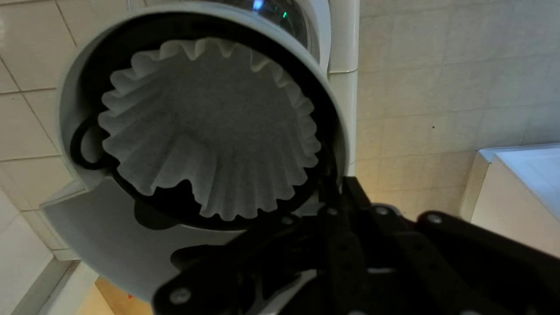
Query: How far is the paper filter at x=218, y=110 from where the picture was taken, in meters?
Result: Somewhere near 0.219 m.
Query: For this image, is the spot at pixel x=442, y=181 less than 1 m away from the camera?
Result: no
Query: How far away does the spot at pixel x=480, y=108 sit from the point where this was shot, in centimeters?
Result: Approximately 144.4 cm.
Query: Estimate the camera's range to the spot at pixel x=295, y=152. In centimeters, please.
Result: The spot at pixel x=295, y=152 sits about 20.9 cm away.
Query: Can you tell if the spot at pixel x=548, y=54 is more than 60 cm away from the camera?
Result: yes
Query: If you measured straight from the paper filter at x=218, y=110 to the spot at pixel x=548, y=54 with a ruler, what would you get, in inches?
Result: It comes to 62.9 in.
